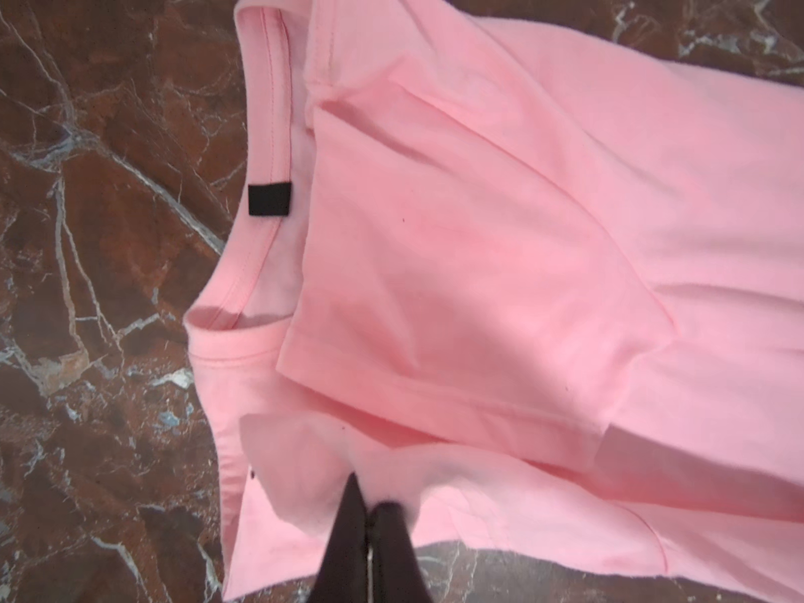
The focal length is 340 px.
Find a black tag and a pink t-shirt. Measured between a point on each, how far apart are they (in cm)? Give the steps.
Black tag: at (270, 197), depth: about 17.3 cm
Pink t-shirt: at (535, 319), depth: about 17.0 cm
Offset in the image plane: about 14.6 cm
Depth offset = 17.3 - 17.0 = 0.3 cm
Total distance = sqrt(offset in the image plane^2 + depth offset^2) = sqrt(14.6^2 + 0.3^2) = 14.6 cm
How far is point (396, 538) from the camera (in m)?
0.070
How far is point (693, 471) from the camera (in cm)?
17.4
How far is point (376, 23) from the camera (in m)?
0.152
